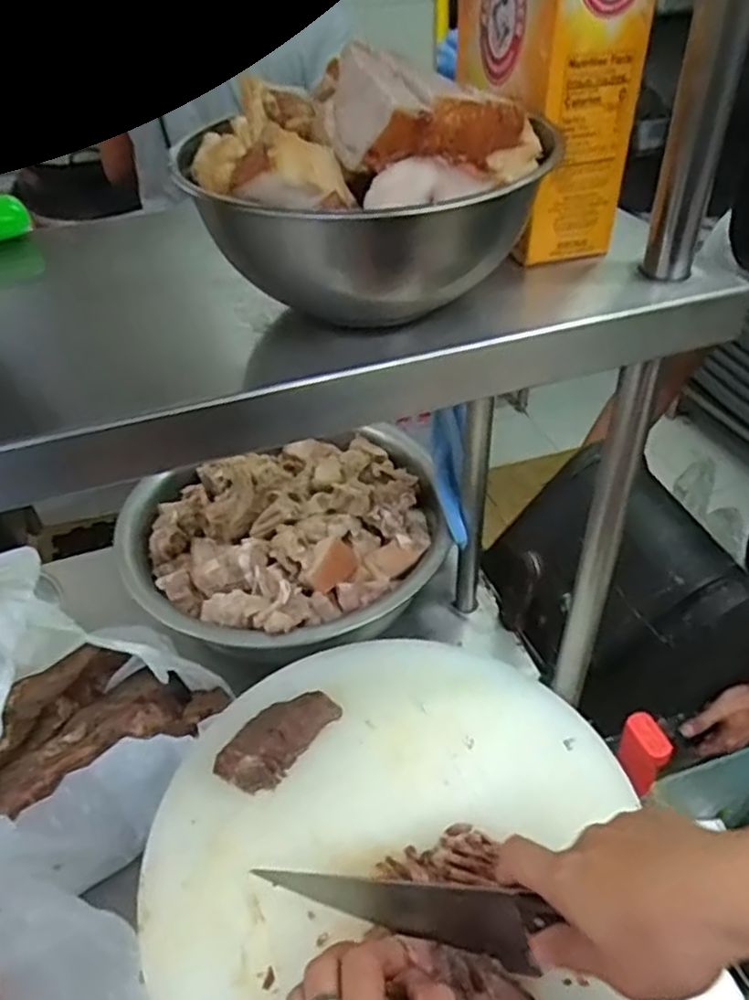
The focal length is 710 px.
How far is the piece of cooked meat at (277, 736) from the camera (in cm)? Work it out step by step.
Opposite edges: (320, 691), (233, 786)
True size: about 10.2 cm
Size in pixels = sqrt((320 - 233)^2 + (786 - 691)^2) = 129 px
Distance = focal length * true size / size in pixels = 710 * 10.2 / 129 = 56.1 cm
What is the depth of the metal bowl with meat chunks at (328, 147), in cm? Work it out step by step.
Opposite edges: (202, 130), (497, 268)
True size: about 14.5 cm
Size in pixels = sqrt((497 - 202)^2 + (268 - 130)^2) = 326 px
Distance = focal length * true size / size in pixels = 710 * 14.5 / 326 = 31.6 cm
